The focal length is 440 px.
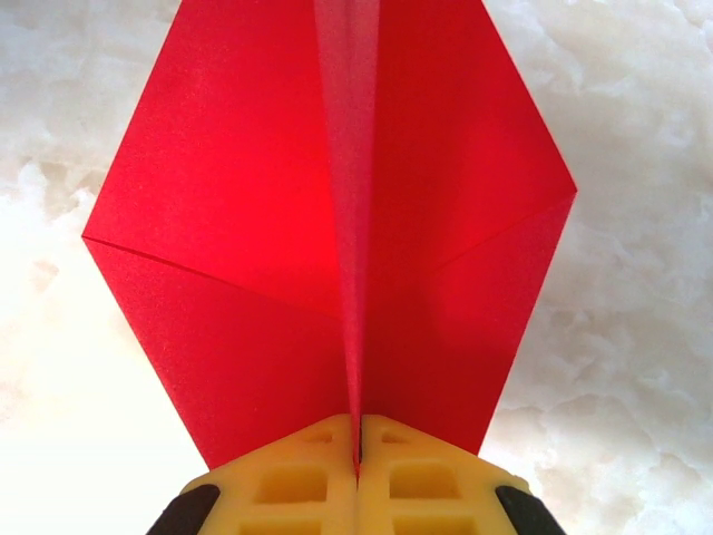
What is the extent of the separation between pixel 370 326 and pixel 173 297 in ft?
0.137

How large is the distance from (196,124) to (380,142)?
0.122 ft

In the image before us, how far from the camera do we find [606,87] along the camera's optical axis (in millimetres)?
185

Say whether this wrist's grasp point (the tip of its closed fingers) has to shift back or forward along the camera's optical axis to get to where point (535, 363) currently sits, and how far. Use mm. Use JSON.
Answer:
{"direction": "forward", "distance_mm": 80}

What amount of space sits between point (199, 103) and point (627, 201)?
0.568ft

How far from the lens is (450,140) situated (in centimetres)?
9.6

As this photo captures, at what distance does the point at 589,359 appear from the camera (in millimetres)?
175

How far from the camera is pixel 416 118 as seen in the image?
94 millimetres

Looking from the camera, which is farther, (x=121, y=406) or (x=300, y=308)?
(x=121, y=406)

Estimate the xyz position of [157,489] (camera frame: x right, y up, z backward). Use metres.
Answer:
(-0.073, -0.080, -0.159)

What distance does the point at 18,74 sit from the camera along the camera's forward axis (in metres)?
0.168

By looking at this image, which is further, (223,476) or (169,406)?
(169,406)

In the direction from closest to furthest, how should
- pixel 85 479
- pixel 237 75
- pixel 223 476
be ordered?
1. pixel 223 476
2. pixel 237 75
3. pixel 85 479

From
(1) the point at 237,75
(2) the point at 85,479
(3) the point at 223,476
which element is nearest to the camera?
(3) the point at 223,476

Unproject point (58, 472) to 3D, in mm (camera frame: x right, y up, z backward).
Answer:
(-108, -72, -157)

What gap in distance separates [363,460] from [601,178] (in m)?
0.165

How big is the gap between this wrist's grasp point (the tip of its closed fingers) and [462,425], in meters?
0.028

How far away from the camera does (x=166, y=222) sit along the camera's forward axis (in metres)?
0.086

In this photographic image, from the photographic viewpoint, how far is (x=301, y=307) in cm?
9.4

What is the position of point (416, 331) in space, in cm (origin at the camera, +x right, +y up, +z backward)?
(1.3, -1.3, -9.9)

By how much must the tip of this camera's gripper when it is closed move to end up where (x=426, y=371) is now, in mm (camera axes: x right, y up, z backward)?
(15, 12, -8)

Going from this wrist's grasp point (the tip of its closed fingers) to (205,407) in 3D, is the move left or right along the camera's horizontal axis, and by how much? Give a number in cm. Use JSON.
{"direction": "left", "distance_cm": 3.4}

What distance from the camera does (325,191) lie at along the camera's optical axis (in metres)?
0.092

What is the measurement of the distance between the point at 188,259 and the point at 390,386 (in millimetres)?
52

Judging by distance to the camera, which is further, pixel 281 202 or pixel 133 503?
pixel 133 503

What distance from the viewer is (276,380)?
9.6 centimetres
